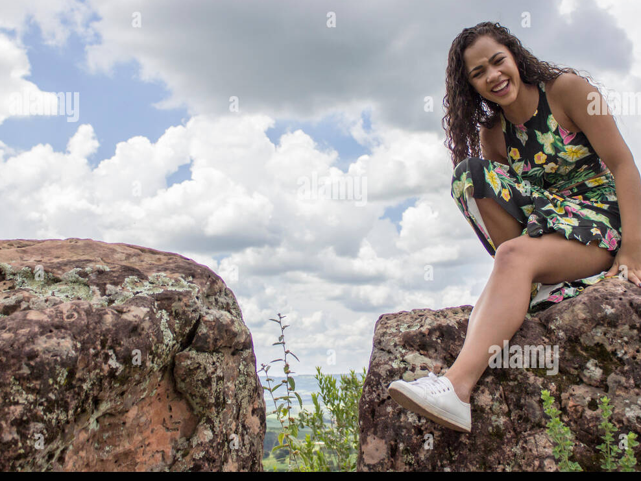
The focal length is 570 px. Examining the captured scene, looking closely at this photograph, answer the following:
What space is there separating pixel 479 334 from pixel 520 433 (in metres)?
0.57

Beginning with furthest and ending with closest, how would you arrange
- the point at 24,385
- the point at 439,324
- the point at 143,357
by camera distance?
1. the point at 439,324
2. the point at 143,357
3. the point at 24,385

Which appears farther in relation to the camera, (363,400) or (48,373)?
(363,400)

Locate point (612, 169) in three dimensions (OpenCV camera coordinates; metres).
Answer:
(1.94, -0.47, 3.70)

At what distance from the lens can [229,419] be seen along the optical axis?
11.2 ft

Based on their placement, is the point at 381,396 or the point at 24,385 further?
the point at 381,396

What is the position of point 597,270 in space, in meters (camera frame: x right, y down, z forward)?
(1.78, 0.19, 3.61)

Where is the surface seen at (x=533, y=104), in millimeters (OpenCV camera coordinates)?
(1510, -966, 3940)

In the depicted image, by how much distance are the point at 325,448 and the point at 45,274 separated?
8.66 feet

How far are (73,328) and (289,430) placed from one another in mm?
2210

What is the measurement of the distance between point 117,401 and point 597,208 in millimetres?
3137

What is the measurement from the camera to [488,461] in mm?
3054

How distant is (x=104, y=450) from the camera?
2.99 m

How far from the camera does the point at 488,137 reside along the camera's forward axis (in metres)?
4.31

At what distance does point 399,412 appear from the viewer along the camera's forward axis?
3210mm

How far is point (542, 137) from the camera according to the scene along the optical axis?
393 centimetres

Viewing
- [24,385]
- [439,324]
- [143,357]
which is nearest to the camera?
[24,385]

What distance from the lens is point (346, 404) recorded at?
4.85m

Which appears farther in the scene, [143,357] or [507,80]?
[507,80]

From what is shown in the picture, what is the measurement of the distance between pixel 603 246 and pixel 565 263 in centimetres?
31

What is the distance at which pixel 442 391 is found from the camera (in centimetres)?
287

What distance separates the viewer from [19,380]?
2.49 metres
